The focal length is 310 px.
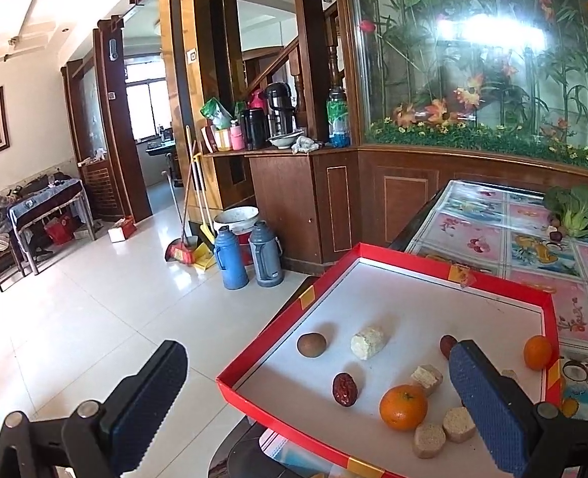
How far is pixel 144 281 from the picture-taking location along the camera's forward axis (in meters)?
2.026

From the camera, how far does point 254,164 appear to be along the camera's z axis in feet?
5.594

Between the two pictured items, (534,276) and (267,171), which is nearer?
(534,276)

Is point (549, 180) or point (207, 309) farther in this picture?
point (207, 309)

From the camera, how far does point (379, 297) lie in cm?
33.7

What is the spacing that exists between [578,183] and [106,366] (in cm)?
241.9

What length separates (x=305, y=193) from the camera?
159.5 centimetres

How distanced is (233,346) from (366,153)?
1.133m

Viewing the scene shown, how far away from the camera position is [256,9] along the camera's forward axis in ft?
12.569

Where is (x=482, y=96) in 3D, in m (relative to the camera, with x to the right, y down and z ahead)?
(0.838, -0.663, 1.120)

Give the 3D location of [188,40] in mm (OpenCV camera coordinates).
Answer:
(-723, -1318, 1689)

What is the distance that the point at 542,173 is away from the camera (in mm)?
1025

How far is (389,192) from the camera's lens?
59.55 inches

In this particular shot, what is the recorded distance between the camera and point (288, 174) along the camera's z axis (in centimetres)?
159.9

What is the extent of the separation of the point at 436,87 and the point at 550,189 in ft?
3.322

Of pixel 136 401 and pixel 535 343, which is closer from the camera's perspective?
pixel 136 401

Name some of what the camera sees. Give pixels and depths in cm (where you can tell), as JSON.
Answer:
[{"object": "white floor", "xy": [295, 293]}, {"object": "brown round fruit", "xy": [311, 344], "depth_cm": 26.0}]

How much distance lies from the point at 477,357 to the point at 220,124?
1926 millimetres
